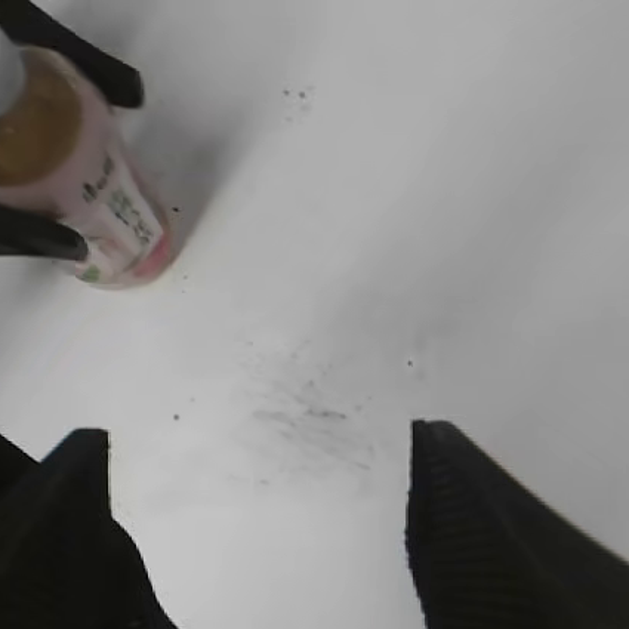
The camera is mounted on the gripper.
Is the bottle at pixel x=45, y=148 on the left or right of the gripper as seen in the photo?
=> Going by the photo, left.
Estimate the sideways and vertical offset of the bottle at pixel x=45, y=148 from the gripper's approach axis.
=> It's 0.068 m to the left and 0.027 m up.
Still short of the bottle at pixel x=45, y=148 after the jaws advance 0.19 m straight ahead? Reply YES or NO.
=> NO
